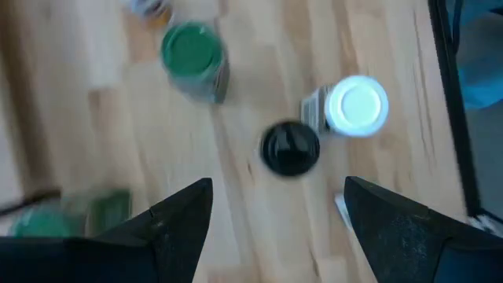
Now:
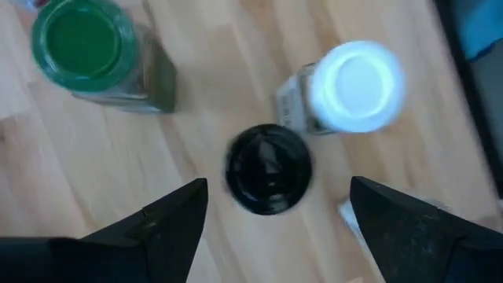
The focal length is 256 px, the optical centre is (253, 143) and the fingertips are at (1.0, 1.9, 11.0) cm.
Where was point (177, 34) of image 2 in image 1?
[234, 45]
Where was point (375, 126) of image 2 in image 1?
[366, 133]
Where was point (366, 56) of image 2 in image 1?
[365, 87]
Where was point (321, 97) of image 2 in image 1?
[331, 109]
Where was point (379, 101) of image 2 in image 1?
[371, 117]
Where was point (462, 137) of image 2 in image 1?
[446, 159]
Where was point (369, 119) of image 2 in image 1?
[364, 128]
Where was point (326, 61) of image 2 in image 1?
[338, 86]
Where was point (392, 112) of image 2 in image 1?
[380, 125]
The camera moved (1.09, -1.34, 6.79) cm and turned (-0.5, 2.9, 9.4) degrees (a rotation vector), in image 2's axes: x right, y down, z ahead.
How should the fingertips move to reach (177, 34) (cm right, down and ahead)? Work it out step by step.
Match in image 1: (234, 45)
Lens distortion: small
Without the rotation = (234, 45) rotated by (0.5, -2.9, -9.4) degrees = (205, 47)
Parallax in x = 205 - 177 = 28 px
Pixels from centre = 205 - 253 = -48 px
Depth = (focal length * move right - pixels from centre * move ahead) / parallax = (256 * 1.09 - (-48) * 6.79) / 28 = (279.04 - (-325.92)) / 28 = 604.96 / 28 = 21.6 cm
Right of the camera = (x - centre x) * depth / focal length = (177 - 253) * 21.6 / 256 = -6.4 cm
Down from the camera = (y - centre y) * depth / focal length = (34 - 143) * 21.6 / 256 = -9.2 cm
From the fingertips = (right, down, depth) - fingertips = (-6.4, -9.2, 21.6) - (1.0, 1.9, 11.0) = (-7.4, -11.1, 10.6) cm
Would the fingertips close on that exact spot? no
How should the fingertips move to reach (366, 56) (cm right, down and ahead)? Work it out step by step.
Match in image 1: (365, 87)
Lens distortion: small
Without the rotation = (365, 87) rotated by (0.5, -2.9, -9.4) degrees = (340, 70)
Parallax in x = 340 - 366 = -26 px
Pixels from centre = 340 - 253 = 87 px
Depth = (focal length * move right - pixels from centre * move ahead) / parallax = (256 * 1.09 - 87 * 6.79) / (-26) = (279.04 - 590.73) / (-26) = -311.69 / (-26) = 12.0 cm
Right of the camera = (x - centre x) * depth / focal length = (366 - 253) * 12.0 / 256 = 5.3 cm
Down from the camera = (y - centre y) * depth / focal length = (56 - 143) * 12.0 / 256 = -4.1 cm
From the fingertips = (right, down, depth) - fingertips = (5.3, -4.1, 12.0) - (1.0, 1.9, 11.0) = (4.3, -6.0, 1.0) cm
Would the fingertips close on that exact spot? no
